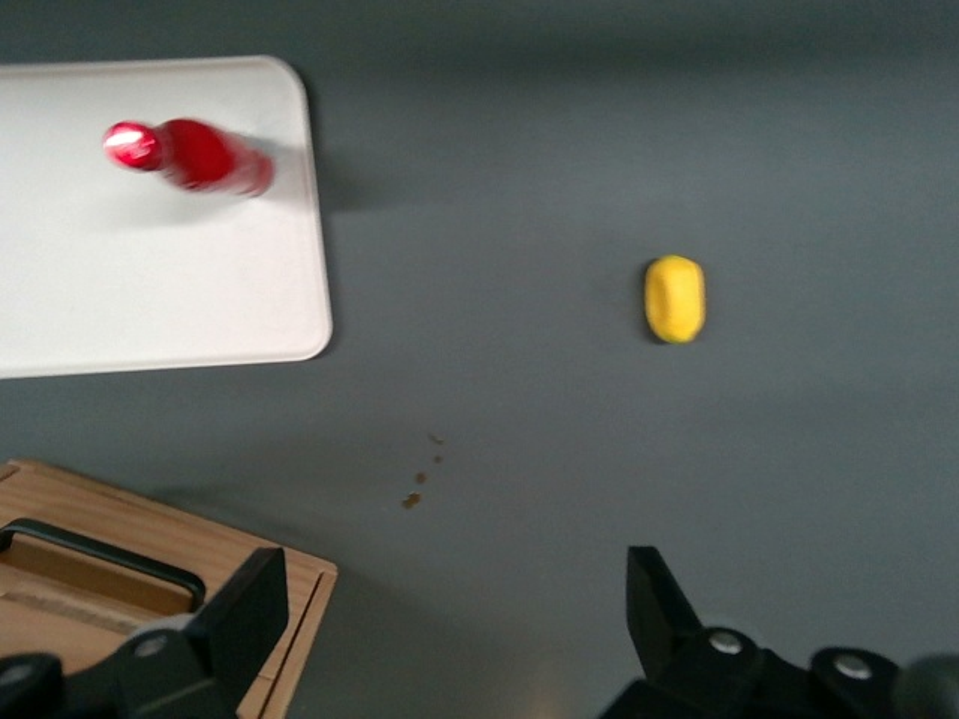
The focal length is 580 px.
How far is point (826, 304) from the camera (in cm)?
56.8
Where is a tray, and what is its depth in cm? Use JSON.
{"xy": [152, 285], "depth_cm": 53.3}
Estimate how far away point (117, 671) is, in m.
0.090
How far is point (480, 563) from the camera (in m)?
0.623
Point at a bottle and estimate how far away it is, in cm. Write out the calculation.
Pixel: (188, 153)
Edge pixels: (178, 186), (202, 122)
Size in pixels = sqrt((202 - 178)^2 + (186 - 122)^2) = 68 px
Real size ≈ 4.8 cm
Distance = focal length * real size / size in pixels = 580 * 4.8 / 68 = 40.9 cm
